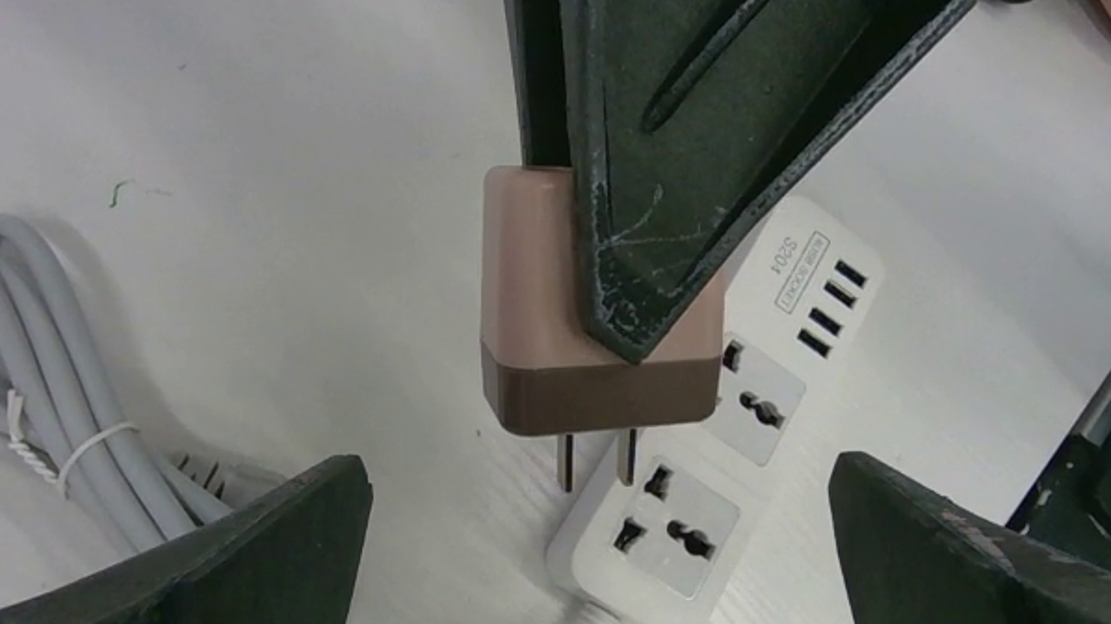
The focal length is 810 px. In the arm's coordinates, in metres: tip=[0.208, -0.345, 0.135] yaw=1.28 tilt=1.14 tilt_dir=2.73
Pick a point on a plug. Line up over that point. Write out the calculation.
Plug: at (560, 387)
Where the gripper would land: (507, 515)
Offset right in the image: about -0.011 m, after correcting for the viewing angle (in raw pixels, the point is right of the landing spot)
Offset up in the image: about 0.011 m
Image right, in the arm's axes = (cos(yaw), sin(yaw)) = (cos(1.28), sin(1.28)) = (0.287, 0.958)
Image up, in the arm's axes = (-sin(yaw), cos(yaw)) = (-0.958, 0.287)
Move = offset right * image right + offset up * image up = -0.011 * (0.287, 0.958) + 0.011 * (-0.958, 0.287) = (-0.014, -0.007) m
Target = tip + move = (0.208, -0.345) + (-0.014, -0.007) = (0.194, -0.352) m
Length of the move = sqrt((-0.014)^2 + (-0.007)^2) = 0.016 m
Lined up before the move (within 0.02 m)? 0.016 < 0.02, so yes
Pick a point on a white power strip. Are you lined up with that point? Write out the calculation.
White power strip: at (647, 545)
Where the gripper would land: (507, 515)
Offset right in the image: about 0.039 m
Offset up in the image: about -0.010 m
Image right, in the arm's axes = (cos(yaw), sin(yaw)) = (cos(1.28), sin(1.28)) = (0.287, 0.958)
Image up, in the arm's axes = (-sin(yaw), cos(yaw)) = (-0.958, 0.287)
Move = offset right * image right + offset up * image up = 0.039 * (0.287, 0.958) + (-0.010) * (-0.958, 0.287) = (0.021, 0.034) m
Target = tip + move = (0.208, -0.345) + (0.021, 0.034) = (0.229, -0.311) m
Length of the move = sqrt(0.021^2 + 0.034^2) = 0.040 m
Lined up (within 0.02 m)? 0.040 >= 0.02, so no
